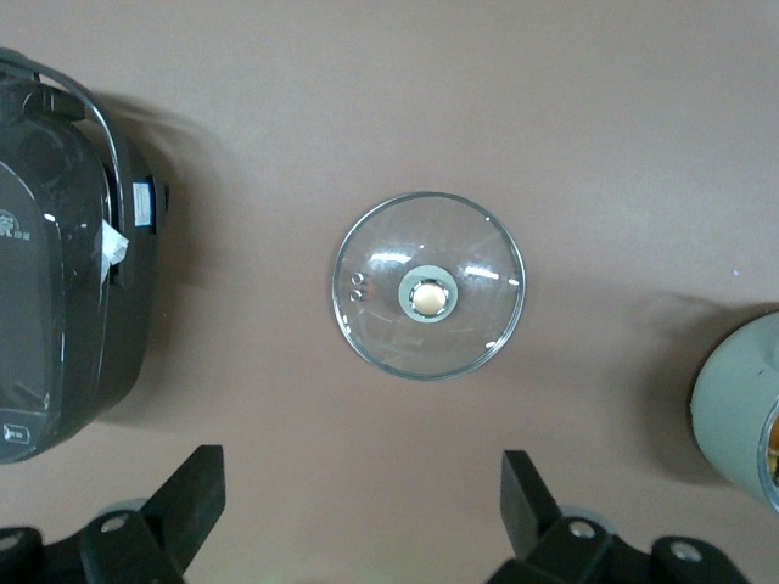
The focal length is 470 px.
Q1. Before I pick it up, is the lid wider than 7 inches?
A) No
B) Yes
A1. B

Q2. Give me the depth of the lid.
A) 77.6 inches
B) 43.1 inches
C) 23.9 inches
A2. C

